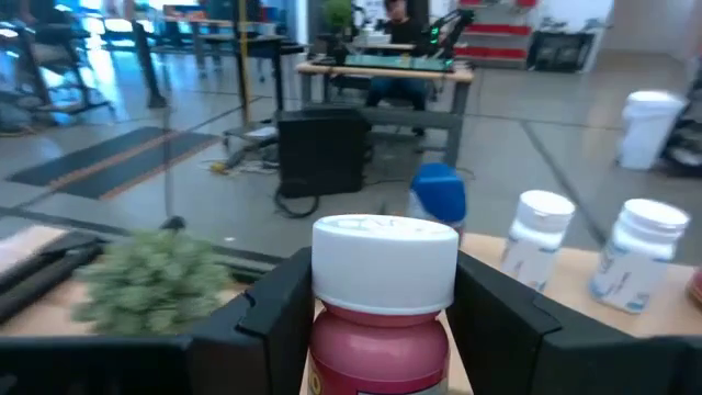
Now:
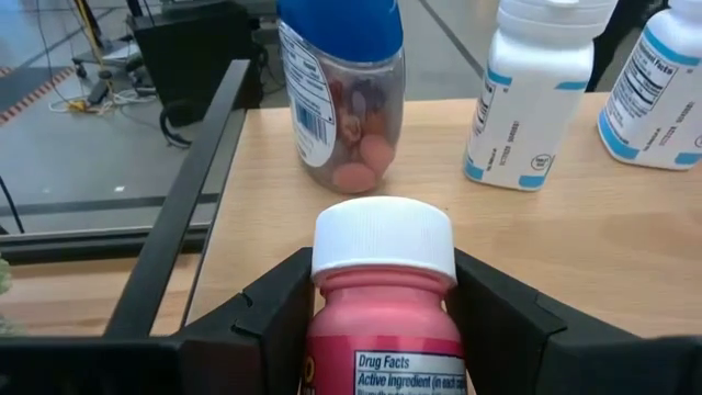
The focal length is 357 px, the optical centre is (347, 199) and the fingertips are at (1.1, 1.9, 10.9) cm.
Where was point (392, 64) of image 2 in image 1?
[460, 223]
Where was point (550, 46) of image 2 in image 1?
[537, 230]
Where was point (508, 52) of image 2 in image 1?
[518, 228]
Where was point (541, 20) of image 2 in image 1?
[533, 219]
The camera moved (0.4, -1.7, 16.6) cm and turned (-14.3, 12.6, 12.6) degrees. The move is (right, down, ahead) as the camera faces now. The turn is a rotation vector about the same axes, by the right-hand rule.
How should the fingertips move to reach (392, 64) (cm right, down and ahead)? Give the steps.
Match in image 1: (460, 223)
Lens distortion: small
With the camera's turn undone = (460, 223) rotated by (14.3, -12.6, -12.6) degrees = (372, 118)
Shift in y = 118 − 64 = 54 px
Pixels from centre = 118 − 199 = -81 px
Depth = (focal length × move down − pixels from centre × move ahead) / shift = (357 × (-1.7) − (-81) × 16.6) / 54 = (-606.9 − (-1344.6)) / 54 = 737.7 / 54 = 13.7 cm
Right of the camera = (x − centre x) × depth / focal length = (392 − 347) × 13.7 / 357 = 1.7 cm
Down from the camera = (y − centre y) × depth / focal length = (64 − 199) × 13.7 / 357 = -5.2 cm
From the fingertips = (right, down, depth) − fingertips = (1.7, -5.2, 13.7) − (1.1, 1.9, 10.9) = (0.6, -7.1, 2.8) cm
Between the fingers? no
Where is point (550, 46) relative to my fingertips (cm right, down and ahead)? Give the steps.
Match in image 1: (537, 230)
Lens distortion: small
With the camera's turn undone = (537, 230) rotated by (14.3, -12.6, -12.6) degrees = (441, 110)
Shift in x = 441 − 550 = -109 px
Pixels from centre = 441 − 347 = 94 px
Depth = (focal length × move right − pixels from centre × move ahead) / shift = (357 × 0.4 − 94 × 16.6) / (-109) = (142.8 − 1560.4) / (-109) = -1417.6 / (-109) = 13.0 cm
Right of the camera = (x − centre x) × depth / focal length = (550 − 347) × 13.0 / 357 = 7.4 cm
Down from the camera = (y − centre y) × depth / focal length = (46 − 199) × 13.0 / 357 = -5.6 cm
From the fingertips = (right, down, depth) − fingertips = (7.4, -5.6, 13.0) − (1.1, 1.9, 10.9) = (6.3, -7.5, 2.1) cm
Between the fingers? no
